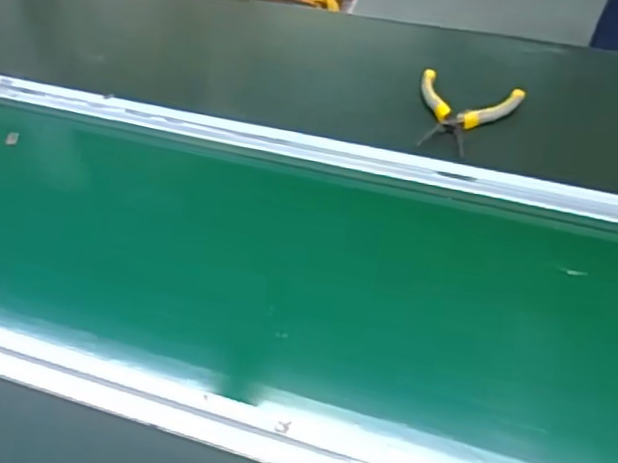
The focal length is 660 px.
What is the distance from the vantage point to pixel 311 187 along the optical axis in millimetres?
1227

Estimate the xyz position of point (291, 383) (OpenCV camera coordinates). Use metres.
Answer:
(-0.034, 0.288, 1.252)

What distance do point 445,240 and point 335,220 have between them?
0.207m

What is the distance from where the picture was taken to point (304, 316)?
1.256 m

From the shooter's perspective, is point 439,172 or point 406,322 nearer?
point 439,172

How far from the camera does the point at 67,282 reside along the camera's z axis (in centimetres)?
125.5

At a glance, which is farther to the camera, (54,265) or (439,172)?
(54,265)

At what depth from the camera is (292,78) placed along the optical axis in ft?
4.096

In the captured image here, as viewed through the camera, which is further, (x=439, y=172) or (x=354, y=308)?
(x=354, y=308)

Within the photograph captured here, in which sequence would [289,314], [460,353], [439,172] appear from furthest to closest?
1. [289,314]
2. [460,353]
3. [439,172]

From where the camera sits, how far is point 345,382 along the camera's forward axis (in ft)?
4.049

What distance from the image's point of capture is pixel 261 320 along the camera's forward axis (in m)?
1.267

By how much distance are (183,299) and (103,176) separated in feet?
0.927

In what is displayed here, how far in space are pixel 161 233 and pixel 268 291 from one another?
23.6 cm

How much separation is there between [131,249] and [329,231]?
38.7 cm

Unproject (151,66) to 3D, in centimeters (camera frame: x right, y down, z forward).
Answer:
(-29.5, -31.1, 122.4)

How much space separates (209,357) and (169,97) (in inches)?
19.90

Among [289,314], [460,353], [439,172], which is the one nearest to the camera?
[439,172]

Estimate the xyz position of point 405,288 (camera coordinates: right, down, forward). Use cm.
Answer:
(17.2, 10.3, 119.2)

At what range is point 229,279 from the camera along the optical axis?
4.184 feet

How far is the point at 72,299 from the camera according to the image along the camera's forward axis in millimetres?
1262

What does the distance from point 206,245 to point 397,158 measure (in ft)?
1.931

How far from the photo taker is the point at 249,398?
133.2cm
